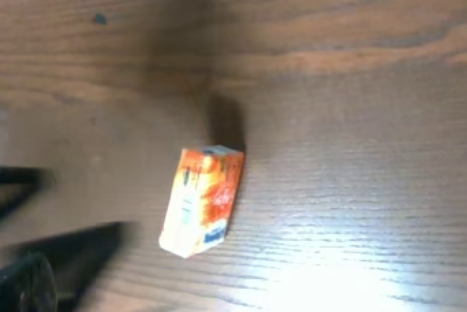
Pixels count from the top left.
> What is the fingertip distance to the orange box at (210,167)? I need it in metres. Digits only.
0.212
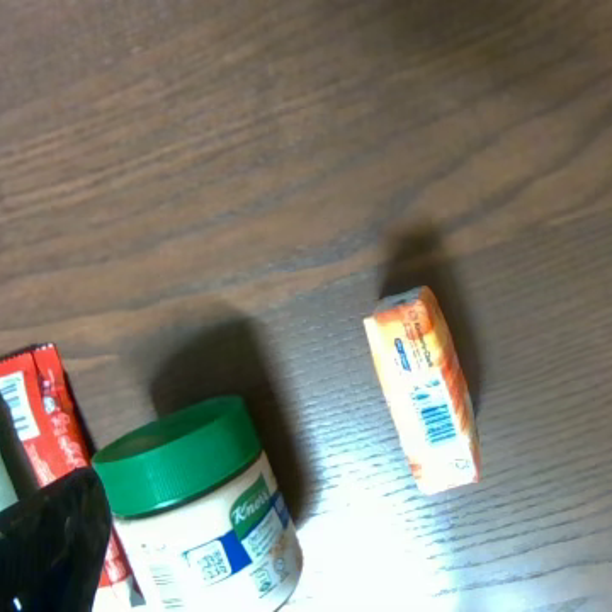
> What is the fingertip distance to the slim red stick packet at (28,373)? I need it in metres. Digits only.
0.242
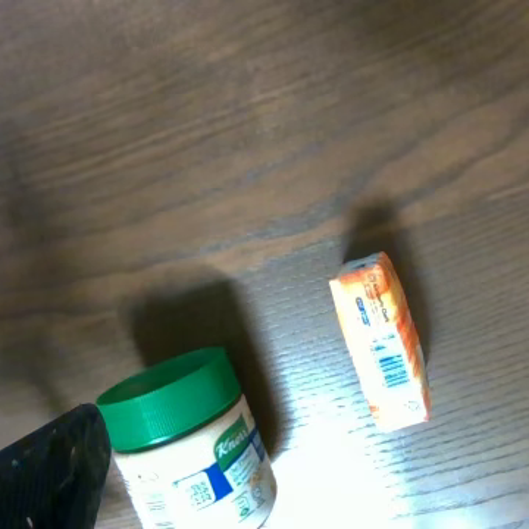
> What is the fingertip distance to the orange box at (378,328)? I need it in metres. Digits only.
0.114
